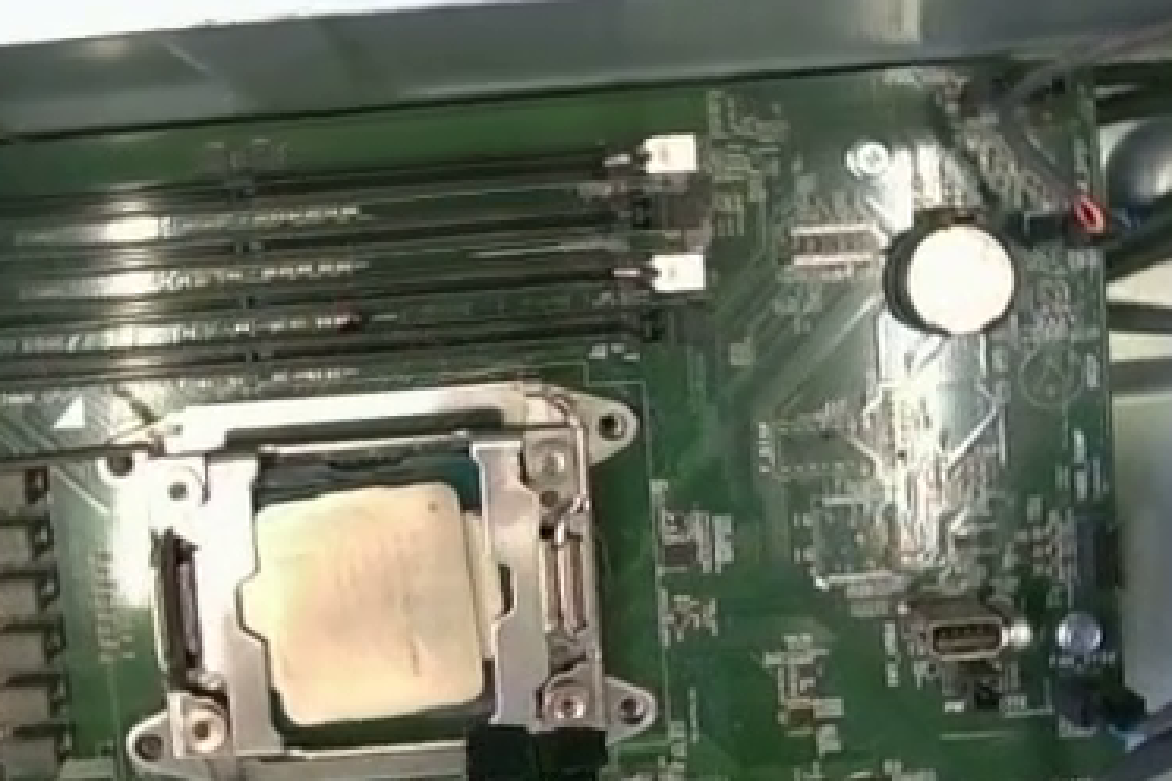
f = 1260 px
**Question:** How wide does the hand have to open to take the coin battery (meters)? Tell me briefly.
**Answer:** The true width of the coin battery is 0.024 m.

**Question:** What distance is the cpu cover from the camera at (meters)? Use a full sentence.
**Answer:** From where the picture was taken, the cpu cover is about 0.235 m away.

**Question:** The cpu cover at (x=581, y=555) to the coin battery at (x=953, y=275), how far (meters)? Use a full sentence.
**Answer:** Going straight from the cpu cover to the coin battery covers 0.086 m.

